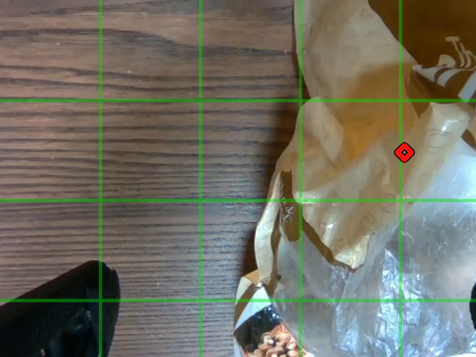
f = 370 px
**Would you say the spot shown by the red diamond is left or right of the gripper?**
Right

